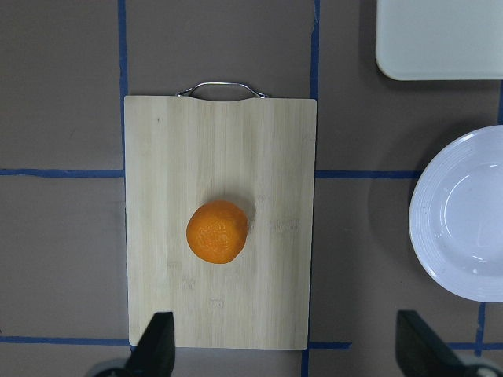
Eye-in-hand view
### How big is the sideways gap from the hand to the orange, and which way?
(a) 5.4 centimetres right
(b) 5.4 centimetres left
(b) 5.4 centimetres left

### Compute the distance along the gripper's forward axis from the finger tips to the orange.
(a) 40.1 centimetres
(b) 24.6 centimetres
(b) 24.6 centimetres

